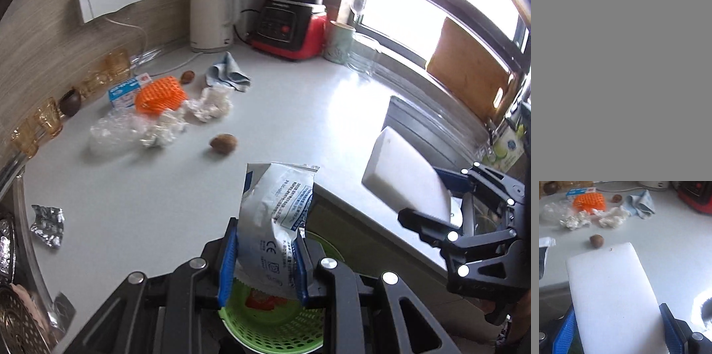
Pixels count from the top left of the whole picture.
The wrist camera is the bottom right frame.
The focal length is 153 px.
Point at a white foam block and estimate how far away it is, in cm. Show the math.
Position in the image: (613, 303)
Opposite edges: (576, 319), (656, 299)
Size in the image = √((656 − 576)² + (319 − 299)²) = 82 px
True size ≈ 6.0 cm
Distance from the camera = focal length × true size / size in the image = 153 × 6.0 / 82 = 11.2 cm
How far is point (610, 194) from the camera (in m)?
0.572
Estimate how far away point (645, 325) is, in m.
0.100
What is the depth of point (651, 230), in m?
0.402
